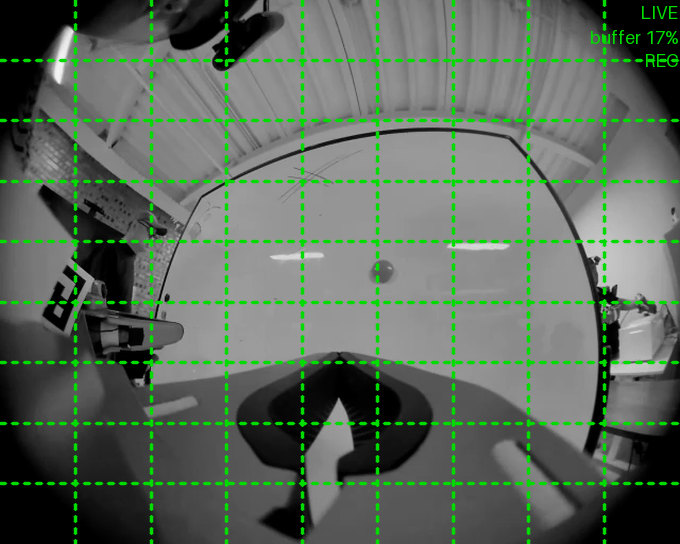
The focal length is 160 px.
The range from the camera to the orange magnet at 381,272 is 22.5 cm.
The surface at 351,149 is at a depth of 37.6 cm.
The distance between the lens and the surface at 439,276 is 20.1 cm.
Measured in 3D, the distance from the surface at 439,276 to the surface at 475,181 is 23.3 cm.
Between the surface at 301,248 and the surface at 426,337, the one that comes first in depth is the surface at 426,337.
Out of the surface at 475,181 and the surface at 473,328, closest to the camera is the surface at 473,328.
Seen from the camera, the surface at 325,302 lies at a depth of 23.3 cm.
